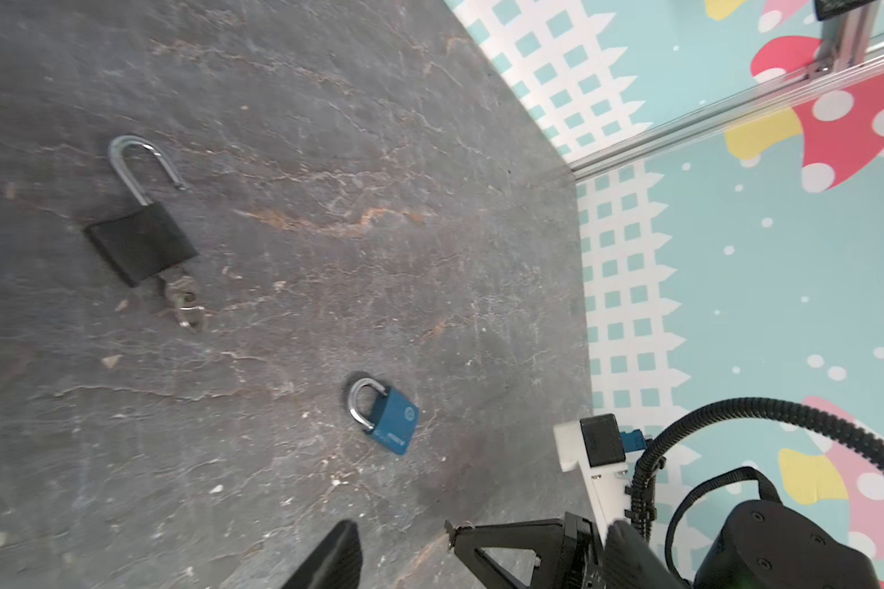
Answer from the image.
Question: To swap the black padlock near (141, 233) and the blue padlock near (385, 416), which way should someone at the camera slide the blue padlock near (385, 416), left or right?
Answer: left

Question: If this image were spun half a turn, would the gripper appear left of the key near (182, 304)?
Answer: yes

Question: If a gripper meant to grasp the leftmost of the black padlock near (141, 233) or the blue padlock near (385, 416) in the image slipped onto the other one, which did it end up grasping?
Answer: the blue padlock

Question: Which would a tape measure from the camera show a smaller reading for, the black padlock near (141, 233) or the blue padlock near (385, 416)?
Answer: the black padlock

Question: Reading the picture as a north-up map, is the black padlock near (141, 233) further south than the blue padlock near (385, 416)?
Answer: no

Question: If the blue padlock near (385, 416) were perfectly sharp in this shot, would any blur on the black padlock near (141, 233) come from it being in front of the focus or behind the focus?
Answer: in front of the focus

